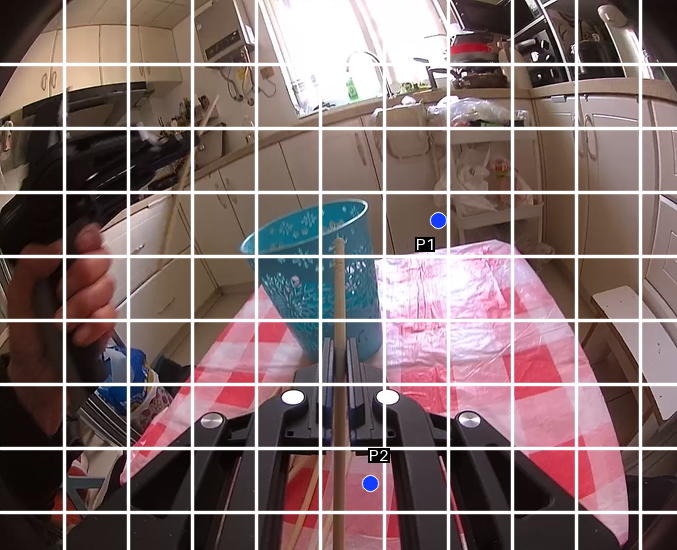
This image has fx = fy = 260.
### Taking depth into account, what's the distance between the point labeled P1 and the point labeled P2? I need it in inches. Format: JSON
{"value_in": 41.9}

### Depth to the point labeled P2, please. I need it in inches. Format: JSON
{"value_in": 6.3}

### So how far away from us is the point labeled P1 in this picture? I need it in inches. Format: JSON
{"value_in": 41.2}

